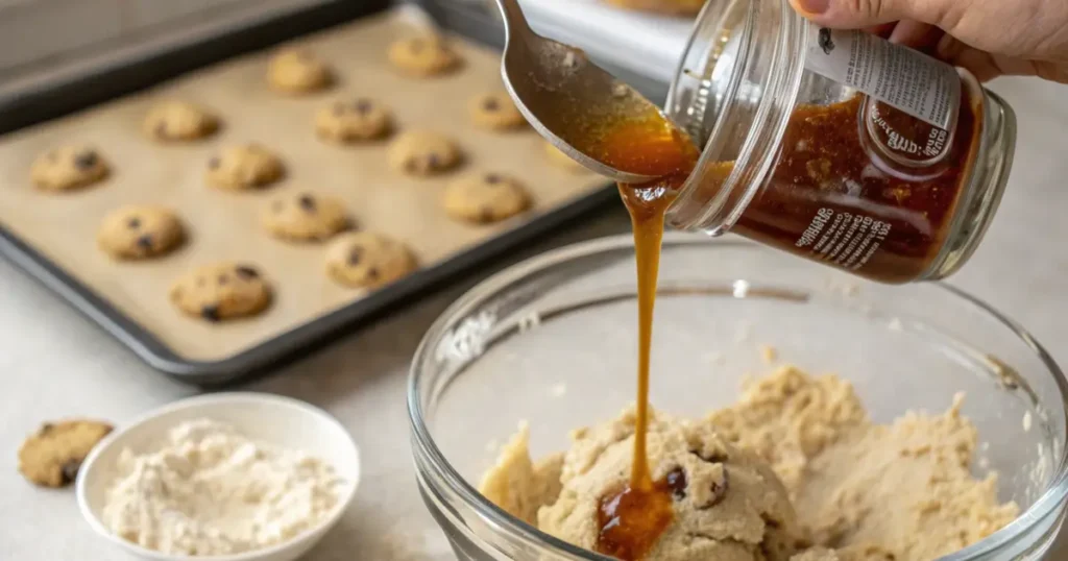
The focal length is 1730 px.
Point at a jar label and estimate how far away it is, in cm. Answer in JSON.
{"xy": [888, 73], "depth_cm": 54.8}
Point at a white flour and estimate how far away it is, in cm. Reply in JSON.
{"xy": [217, 493], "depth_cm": 63.7}
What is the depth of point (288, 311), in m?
0.80
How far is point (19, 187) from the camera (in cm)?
88.6
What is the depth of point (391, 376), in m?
0.74
